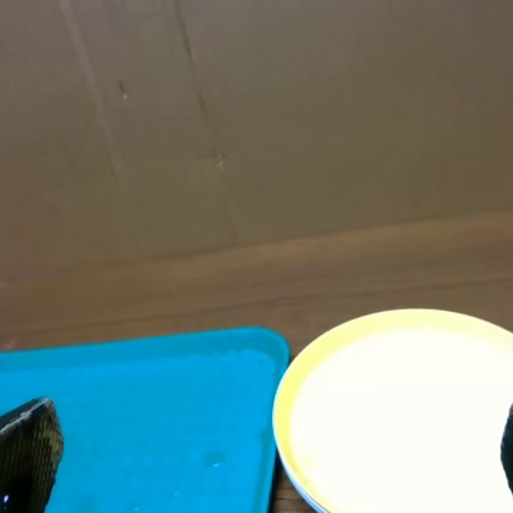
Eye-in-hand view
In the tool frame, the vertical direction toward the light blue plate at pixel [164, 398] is down.
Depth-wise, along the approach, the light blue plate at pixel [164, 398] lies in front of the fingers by 23 cm.
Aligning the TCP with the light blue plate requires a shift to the left.
